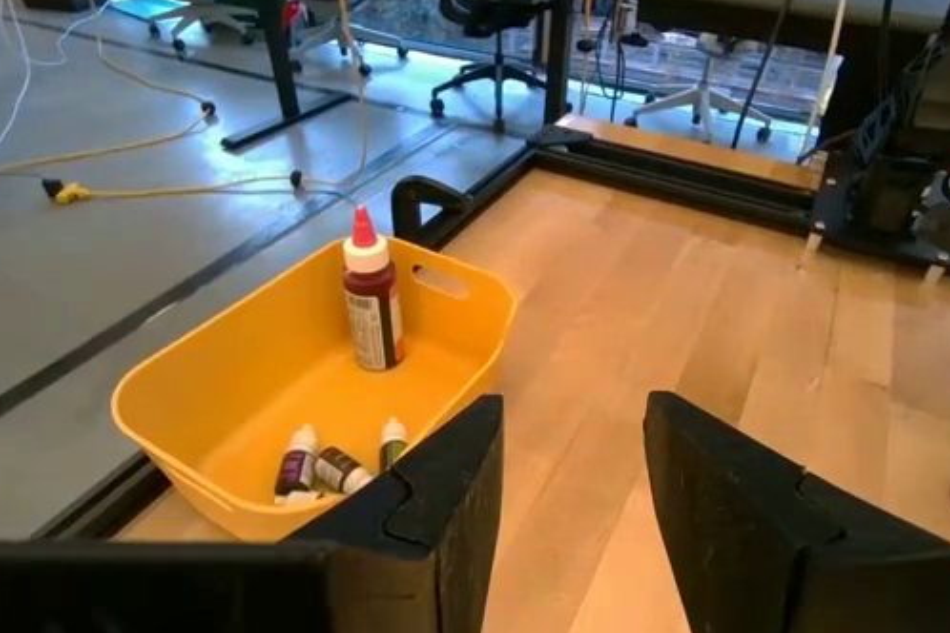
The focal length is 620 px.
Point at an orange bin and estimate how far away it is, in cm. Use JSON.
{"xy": [195, 378], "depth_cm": 35.1}
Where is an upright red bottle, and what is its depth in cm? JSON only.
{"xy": [367, 309], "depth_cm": 40.7}
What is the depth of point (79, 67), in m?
3.435
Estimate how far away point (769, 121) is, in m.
2.961
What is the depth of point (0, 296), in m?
1.865
